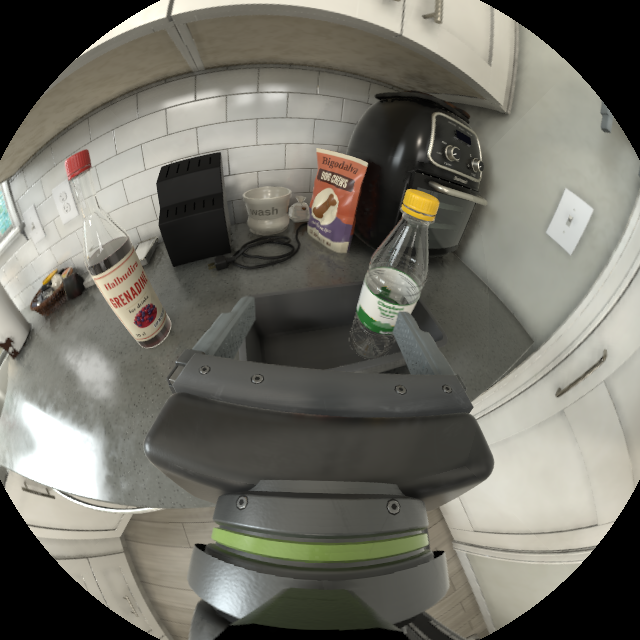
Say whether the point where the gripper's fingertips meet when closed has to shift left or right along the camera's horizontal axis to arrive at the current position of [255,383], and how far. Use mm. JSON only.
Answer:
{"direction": "left", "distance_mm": 26}

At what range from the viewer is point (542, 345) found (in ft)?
1.025

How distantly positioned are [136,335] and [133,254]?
0.122 m

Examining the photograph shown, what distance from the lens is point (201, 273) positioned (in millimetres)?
398

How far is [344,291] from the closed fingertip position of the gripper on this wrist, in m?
0.138

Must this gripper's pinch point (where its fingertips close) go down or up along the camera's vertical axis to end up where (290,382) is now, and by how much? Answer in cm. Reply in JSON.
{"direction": "down", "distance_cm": 2.5}

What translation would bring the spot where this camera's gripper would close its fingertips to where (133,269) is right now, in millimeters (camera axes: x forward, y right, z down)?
(31, -240, -60)

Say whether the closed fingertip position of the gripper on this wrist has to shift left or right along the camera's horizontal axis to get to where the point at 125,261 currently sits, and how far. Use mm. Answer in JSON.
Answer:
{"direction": "left", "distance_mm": 239}

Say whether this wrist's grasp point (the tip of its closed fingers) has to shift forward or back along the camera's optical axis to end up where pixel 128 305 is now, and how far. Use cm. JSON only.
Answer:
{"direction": "forward", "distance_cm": 4.0}

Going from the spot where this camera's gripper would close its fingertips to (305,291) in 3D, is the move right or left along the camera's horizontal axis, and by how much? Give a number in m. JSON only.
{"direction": "left", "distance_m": 0.024}

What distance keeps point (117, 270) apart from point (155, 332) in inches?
4.68

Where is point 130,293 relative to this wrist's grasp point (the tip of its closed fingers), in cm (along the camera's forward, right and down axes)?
(3.6, -24.7, -3.0)

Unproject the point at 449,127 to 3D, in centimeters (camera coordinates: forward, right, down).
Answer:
(23.6, 24.4, -36.3)

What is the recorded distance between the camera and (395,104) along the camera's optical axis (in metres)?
0.252

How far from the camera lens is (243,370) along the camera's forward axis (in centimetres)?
7.2

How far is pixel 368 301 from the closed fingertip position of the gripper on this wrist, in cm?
8.0

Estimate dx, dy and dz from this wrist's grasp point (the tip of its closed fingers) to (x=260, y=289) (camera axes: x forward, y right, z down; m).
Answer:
(0.212, -0.112, -0.051)

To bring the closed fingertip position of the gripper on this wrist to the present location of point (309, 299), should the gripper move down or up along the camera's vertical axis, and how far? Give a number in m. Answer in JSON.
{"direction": "up", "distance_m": 0.024}

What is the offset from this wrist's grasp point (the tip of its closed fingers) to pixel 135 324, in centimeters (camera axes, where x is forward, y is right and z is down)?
(6.2, -26.5, 1.0)

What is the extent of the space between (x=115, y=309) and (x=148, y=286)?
60 millimetres
